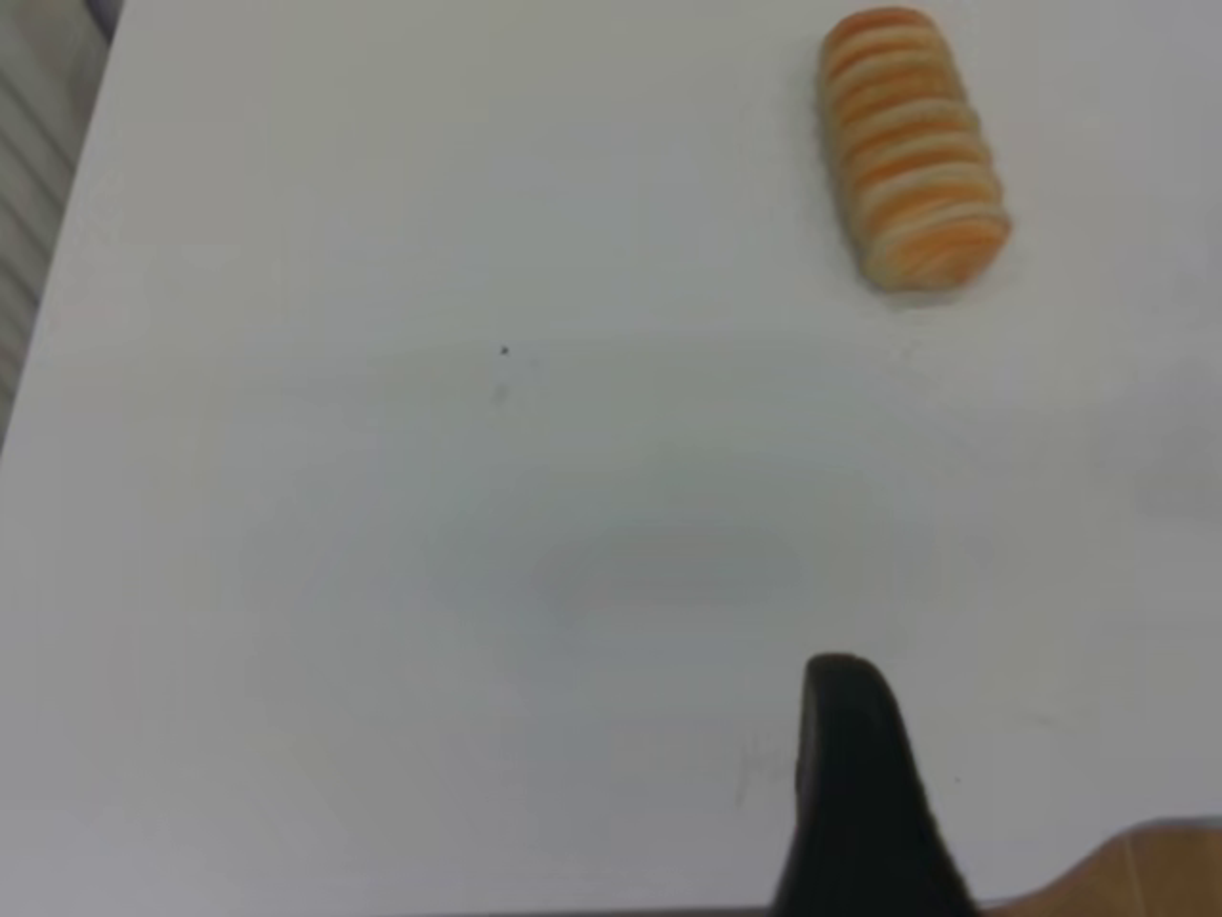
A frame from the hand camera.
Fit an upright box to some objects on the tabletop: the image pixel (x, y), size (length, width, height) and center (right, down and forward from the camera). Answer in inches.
- brown bread roll: [919, 190]; [5.4, 2.3, 1.6]; [5.0, -5.2, 20.2] in

